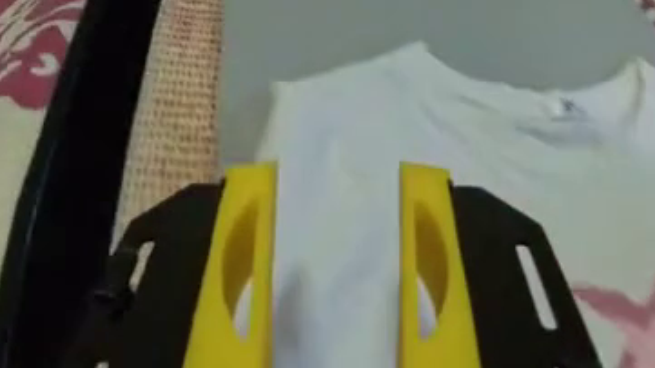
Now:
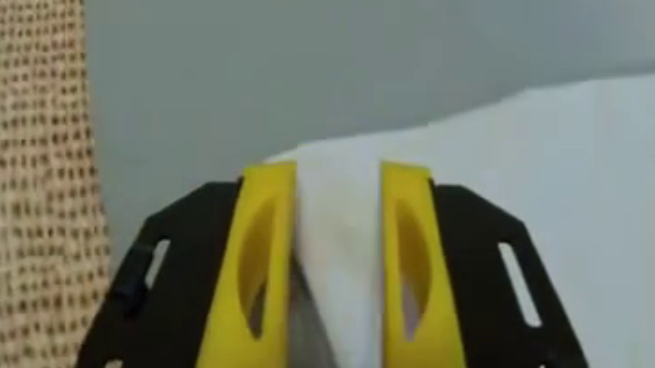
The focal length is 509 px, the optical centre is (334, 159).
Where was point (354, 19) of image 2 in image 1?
out of view
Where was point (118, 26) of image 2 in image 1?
out of view
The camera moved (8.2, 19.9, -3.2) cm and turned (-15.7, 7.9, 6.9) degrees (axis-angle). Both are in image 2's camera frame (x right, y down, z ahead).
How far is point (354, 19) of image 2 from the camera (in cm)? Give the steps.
Match in image 1: out of view, so can't triangulate
Estimated depth ≈ 29.4 cm
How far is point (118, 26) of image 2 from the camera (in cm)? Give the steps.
Match in image 1: out of view, so can't triangulate
Estimated depth ≈ 26.2 cm
